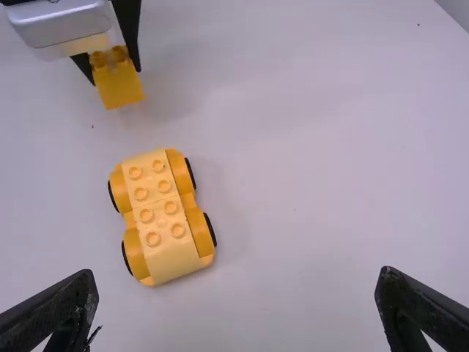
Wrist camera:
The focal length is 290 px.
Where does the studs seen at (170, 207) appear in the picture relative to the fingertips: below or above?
above

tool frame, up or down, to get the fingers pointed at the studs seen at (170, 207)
down

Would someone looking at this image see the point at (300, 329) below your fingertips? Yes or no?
yes

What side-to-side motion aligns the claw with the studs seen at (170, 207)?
4.4 centimeters to the left

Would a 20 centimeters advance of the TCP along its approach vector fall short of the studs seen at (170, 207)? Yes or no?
no

